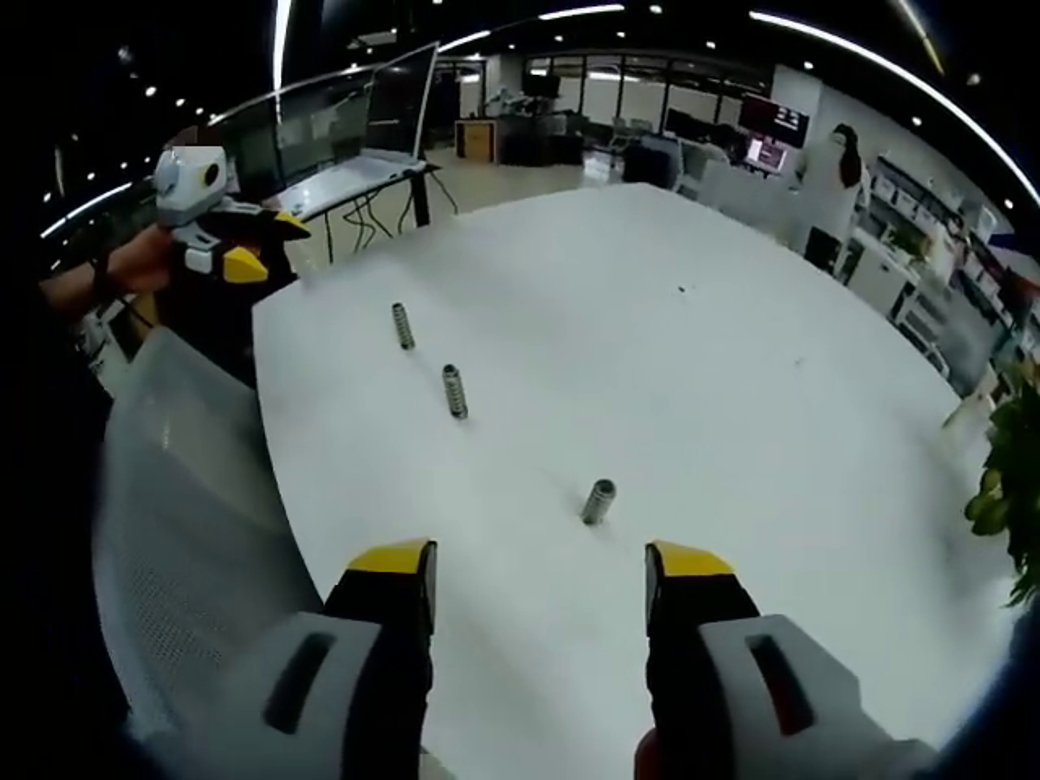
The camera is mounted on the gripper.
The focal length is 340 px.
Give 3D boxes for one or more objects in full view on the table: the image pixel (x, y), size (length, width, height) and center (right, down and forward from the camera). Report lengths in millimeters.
- metal spring: [603, 493]; [15, 10, 57]; [54, 83, 229] mm
- metal spring: [455, 395]; [16, 10, 55]; [-57, 5, 303] mm

